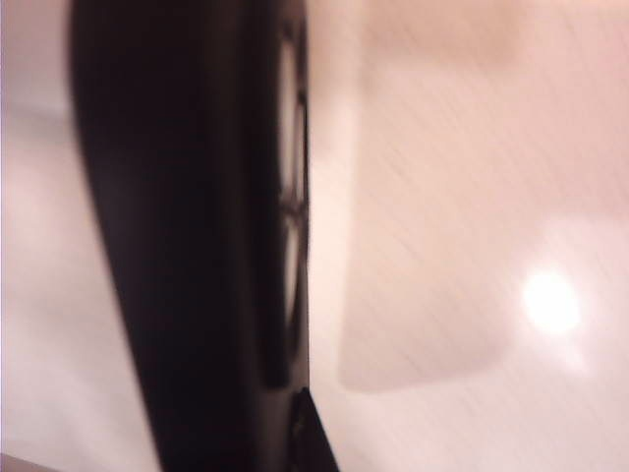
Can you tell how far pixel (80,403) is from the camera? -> around 21.7 cm
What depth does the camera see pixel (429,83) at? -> around 13.3 cm
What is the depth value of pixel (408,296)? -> around 16.3 cm
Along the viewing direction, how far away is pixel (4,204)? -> around 18.1 cm
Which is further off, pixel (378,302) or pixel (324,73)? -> pixel (378,302)
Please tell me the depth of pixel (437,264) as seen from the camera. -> around 15.6 cm
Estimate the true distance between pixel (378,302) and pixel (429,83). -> around 7.8 cm
